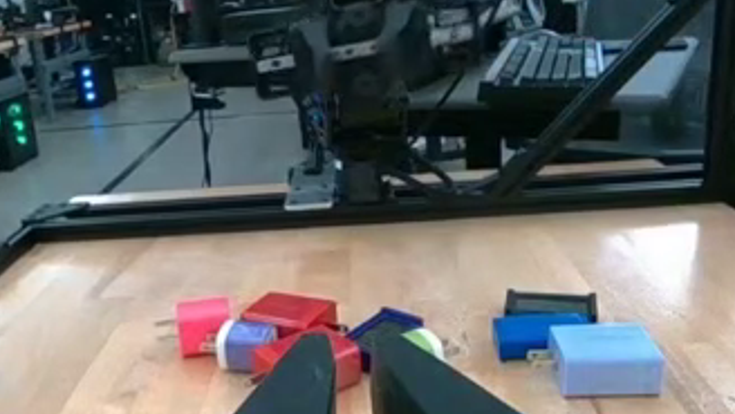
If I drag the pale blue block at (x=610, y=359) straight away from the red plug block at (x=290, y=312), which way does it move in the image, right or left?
Right
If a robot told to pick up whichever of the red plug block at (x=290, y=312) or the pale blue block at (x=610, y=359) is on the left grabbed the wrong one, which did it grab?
The pale blue block
